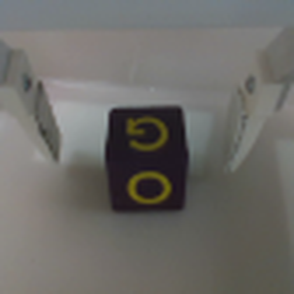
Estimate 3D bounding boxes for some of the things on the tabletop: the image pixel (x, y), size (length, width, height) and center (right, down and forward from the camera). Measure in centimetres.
1. black cube: [145, 148], [3.7, 3.5, 3.7], [0.0, 0.7, 17.4] cm

